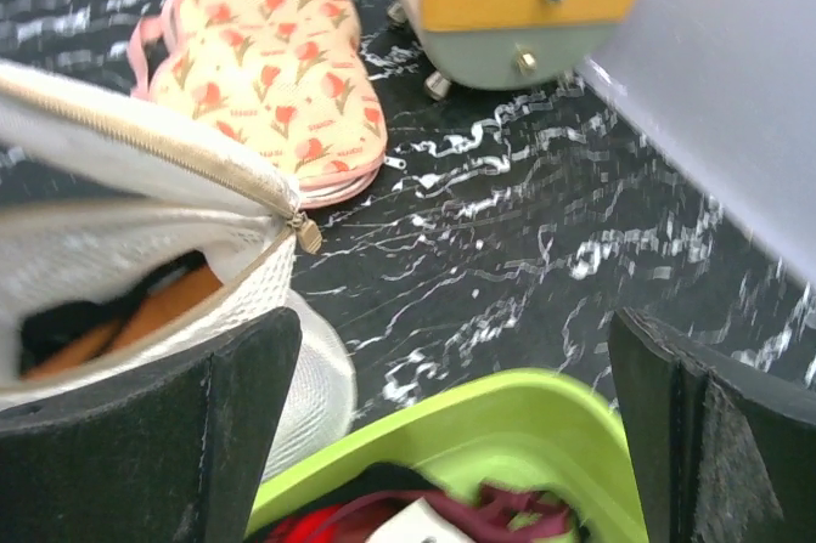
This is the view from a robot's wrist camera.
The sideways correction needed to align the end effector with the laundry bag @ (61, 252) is 213 mm to the left.
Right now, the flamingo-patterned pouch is 412 mm from the gripper tips.
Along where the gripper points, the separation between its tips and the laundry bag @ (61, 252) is 100 mm.
